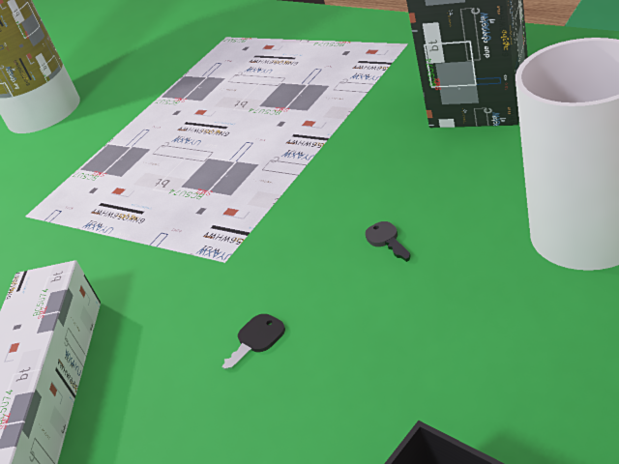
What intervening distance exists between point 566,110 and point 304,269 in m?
0.198

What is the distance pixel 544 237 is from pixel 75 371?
290 mm

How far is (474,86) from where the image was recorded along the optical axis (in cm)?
56.4

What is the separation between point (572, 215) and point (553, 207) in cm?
1.1

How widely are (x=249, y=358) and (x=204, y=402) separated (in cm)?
3.7

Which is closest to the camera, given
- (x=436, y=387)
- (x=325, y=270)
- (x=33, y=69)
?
(x=436, y=387)

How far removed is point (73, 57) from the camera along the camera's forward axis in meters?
0.884

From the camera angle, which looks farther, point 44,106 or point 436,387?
point 44,106

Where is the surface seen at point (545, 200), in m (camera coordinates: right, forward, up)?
(0.130, 0.435, 0.017)

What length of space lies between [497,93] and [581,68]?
4.91 inches

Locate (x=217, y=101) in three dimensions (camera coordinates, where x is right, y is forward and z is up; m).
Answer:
(-0.084, 0.718, 0.118)

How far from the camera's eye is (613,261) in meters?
0.445

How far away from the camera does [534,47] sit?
0.653 meters

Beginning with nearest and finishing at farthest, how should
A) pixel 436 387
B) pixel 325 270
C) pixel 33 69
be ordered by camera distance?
pixel 436 387, pixel 325 270, pixel 33 69

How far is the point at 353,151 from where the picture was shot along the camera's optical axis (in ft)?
1.975

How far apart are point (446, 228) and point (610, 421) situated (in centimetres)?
17.2

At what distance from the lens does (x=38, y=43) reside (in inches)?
28.78

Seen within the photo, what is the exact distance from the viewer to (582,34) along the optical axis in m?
0.650

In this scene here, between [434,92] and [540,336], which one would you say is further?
[434,92]

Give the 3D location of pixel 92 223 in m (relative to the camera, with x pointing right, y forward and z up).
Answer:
(-0.169, 0.614, 0.006)

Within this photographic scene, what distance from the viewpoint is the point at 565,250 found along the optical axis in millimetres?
448

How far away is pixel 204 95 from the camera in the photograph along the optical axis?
734 millimetres

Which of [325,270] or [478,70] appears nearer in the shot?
[325,270]
